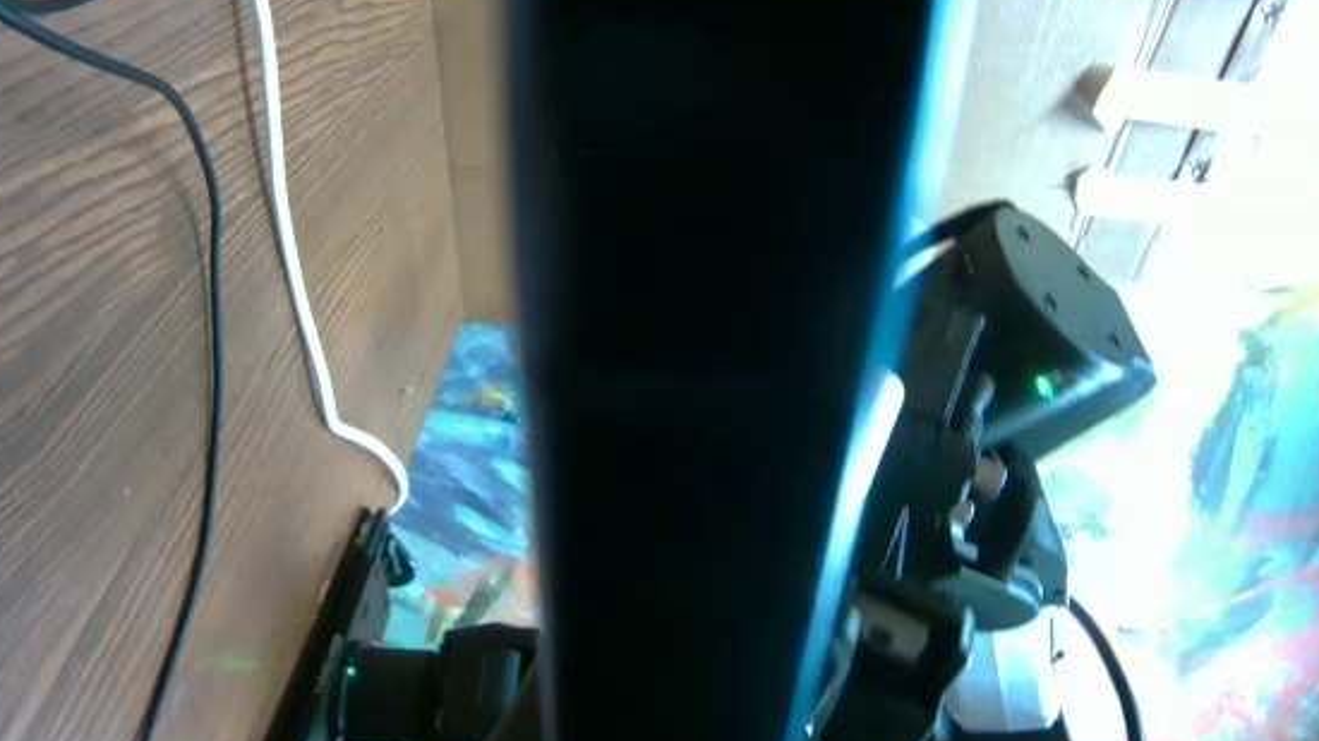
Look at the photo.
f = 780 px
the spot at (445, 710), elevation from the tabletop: 11 cm
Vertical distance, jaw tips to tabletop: 22 cm
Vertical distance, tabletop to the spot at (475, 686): 13 cm
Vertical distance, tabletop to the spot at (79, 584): 0 cm
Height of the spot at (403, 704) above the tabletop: 8 cm
